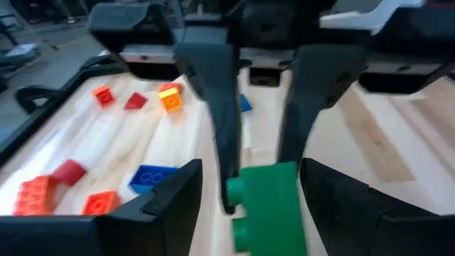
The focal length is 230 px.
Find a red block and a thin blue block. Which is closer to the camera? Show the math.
Red block: at (70, 171), depth ≈ 31.4 cm
Thin blue block: at (151, 174), depth ≈ 28.2 cm
Comparison: 28.2 < 31.4
Closer: thin blue block
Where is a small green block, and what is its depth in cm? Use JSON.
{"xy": [267, 232], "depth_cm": 7.3}
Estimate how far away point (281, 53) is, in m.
0.124
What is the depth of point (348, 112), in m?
0.344
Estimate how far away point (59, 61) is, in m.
3.499
